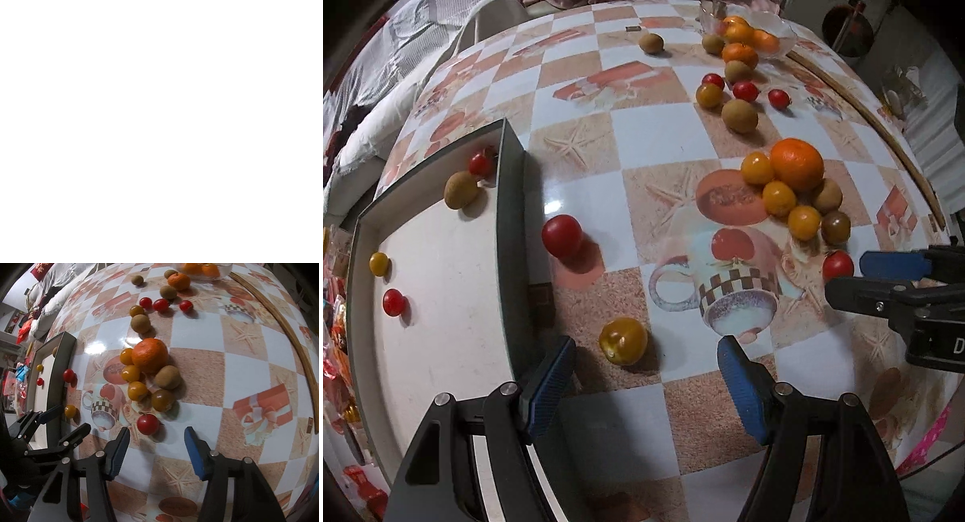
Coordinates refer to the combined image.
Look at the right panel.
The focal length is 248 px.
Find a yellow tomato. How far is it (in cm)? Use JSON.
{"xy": [623, 340], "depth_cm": 10.8}
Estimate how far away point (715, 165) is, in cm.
14.9
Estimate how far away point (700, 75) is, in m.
0.174
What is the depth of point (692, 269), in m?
0.134
